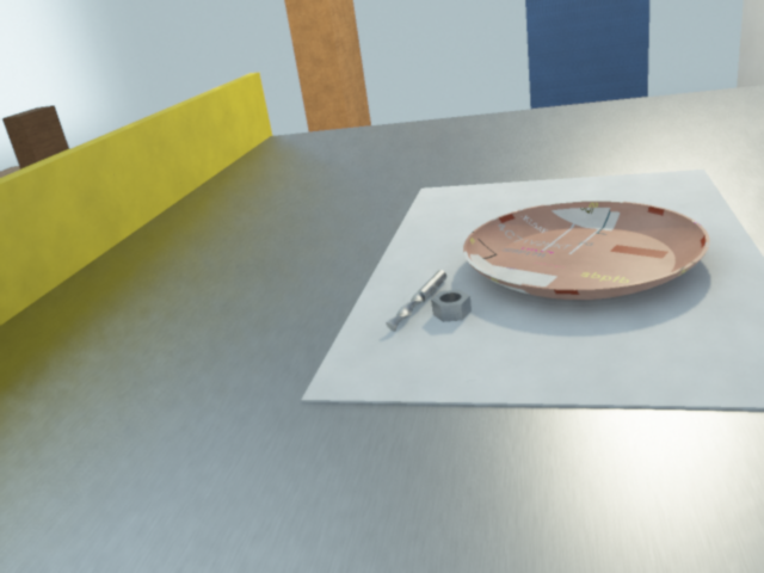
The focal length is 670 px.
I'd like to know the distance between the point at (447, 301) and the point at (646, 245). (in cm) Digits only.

18.8

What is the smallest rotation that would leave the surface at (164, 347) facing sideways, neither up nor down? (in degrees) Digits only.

90

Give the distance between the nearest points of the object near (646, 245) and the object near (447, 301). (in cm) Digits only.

2.3

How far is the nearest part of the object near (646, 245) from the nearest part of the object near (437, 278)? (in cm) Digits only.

2.1

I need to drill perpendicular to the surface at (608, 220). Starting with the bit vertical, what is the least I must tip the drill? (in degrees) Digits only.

34

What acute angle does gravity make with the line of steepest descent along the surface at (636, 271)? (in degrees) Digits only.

90

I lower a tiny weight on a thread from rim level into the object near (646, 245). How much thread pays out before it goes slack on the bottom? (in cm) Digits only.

1.9

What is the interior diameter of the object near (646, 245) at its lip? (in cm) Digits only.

18.8

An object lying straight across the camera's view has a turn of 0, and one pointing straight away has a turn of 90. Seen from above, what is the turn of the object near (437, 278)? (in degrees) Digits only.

61

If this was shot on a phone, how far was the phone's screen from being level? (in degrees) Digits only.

66

